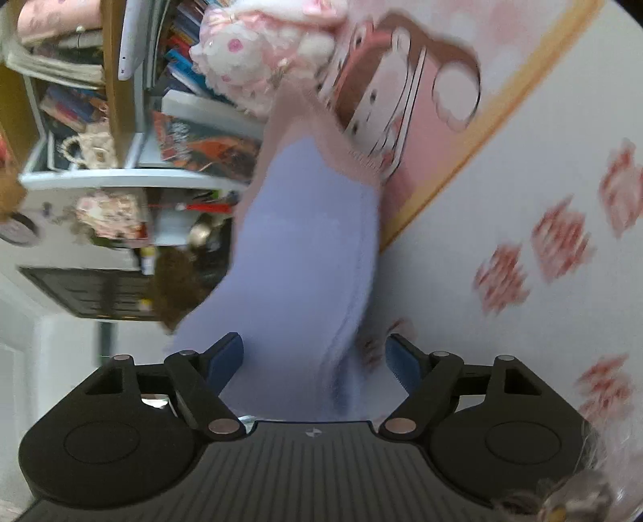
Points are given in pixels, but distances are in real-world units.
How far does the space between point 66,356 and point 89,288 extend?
1.08m

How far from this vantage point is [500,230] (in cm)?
11.9

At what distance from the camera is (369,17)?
0.22m

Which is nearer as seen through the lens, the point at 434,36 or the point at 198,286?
the point at 434,36

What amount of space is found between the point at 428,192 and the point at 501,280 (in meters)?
0.07

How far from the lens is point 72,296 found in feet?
5.58

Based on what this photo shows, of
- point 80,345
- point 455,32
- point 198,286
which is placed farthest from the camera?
point 80,345

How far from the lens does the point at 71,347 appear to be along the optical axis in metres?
2.05

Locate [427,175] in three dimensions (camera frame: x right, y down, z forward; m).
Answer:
(0.071, -0.057, 0.168)

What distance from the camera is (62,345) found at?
200.9 centimetres

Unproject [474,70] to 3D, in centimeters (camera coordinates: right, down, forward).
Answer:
(9.1, -10.9, 12.1)

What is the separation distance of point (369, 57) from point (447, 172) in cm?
16.0

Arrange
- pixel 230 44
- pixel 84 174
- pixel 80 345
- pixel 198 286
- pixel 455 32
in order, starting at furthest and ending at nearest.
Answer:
pixel 80 345, pixel 198 286, pixel 84 174, pixel 230 44, pixel 455 32

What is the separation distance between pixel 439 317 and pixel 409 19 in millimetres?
220

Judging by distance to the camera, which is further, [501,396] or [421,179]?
[421,179]

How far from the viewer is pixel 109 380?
0.07 metres

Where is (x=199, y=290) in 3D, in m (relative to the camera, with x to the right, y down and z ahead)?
(-0.300, 0.063, 0.776)

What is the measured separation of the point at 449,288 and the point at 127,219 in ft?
2.48

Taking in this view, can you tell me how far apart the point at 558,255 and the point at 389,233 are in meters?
0.13

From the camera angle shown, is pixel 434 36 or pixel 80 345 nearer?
pixel 434 36

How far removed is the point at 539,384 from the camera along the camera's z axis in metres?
0.06

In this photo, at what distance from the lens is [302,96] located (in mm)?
234

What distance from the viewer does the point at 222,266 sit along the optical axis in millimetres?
777
